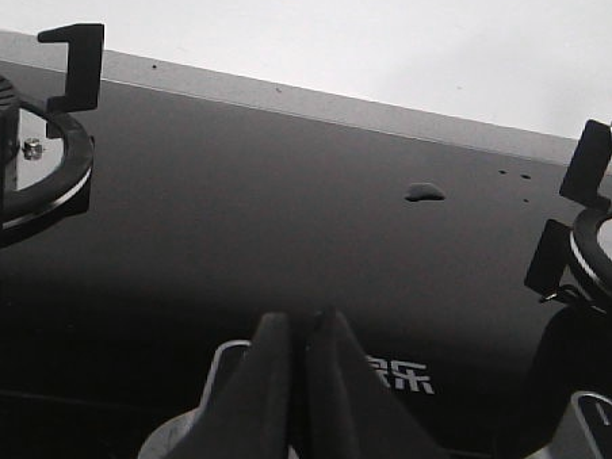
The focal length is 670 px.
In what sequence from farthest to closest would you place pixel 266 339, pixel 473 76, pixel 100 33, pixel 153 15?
pixel 473 76, pixel 153 15, pixel 100 33, pixel 266 339

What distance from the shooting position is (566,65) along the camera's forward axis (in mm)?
559

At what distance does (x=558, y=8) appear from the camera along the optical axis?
53.6 cm

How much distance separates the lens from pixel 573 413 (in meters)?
0.188

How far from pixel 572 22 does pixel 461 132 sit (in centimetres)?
13.0

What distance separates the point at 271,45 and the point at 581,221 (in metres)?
0.283

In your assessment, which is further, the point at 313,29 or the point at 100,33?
the point at 313,29

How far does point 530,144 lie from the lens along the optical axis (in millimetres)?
548

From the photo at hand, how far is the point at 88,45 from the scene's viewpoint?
351 millimetres

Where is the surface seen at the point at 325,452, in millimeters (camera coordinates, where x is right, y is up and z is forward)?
(3, -29, 90)

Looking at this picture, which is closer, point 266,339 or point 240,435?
point 240,435

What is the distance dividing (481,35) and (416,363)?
37.1cm

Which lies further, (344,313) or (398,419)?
(344,313)

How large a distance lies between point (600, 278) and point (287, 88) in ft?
0.980

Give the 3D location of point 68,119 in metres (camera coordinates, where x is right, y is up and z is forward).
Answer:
(-0.129, 0.060, 0.360)

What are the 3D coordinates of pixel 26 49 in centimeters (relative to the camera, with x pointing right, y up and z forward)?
(-21.1, 13.6, 49.6)

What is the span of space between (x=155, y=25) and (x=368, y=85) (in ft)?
0.603

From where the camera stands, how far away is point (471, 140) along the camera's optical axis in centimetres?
52.3

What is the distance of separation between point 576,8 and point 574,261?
0.277 meters

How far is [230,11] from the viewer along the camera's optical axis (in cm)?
52.6

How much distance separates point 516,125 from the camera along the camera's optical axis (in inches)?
22.94

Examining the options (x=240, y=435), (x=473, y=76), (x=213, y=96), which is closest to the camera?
(x=240, y=435)

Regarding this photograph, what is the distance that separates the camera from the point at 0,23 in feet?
1.721
